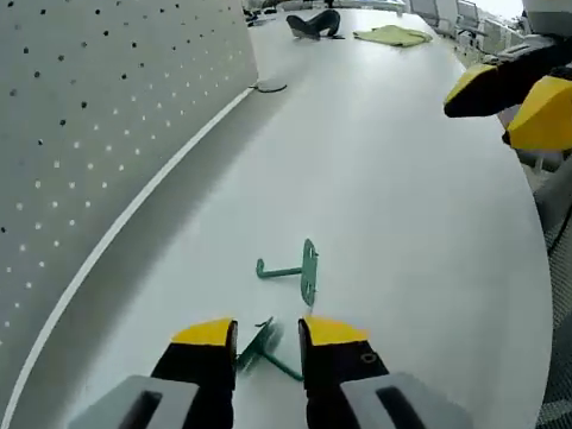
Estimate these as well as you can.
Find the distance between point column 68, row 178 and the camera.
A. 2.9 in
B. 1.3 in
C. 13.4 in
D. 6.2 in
D.
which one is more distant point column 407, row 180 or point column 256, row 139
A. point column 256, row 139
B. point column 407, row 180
A.
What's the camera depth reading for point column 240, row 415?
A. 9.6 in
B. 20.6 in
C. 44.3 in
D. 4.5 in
D.
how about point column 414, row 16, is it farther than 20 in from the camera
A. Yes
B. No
A.
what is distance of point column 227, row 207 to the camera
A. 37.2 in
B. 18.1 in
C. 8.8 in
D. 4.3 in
C.
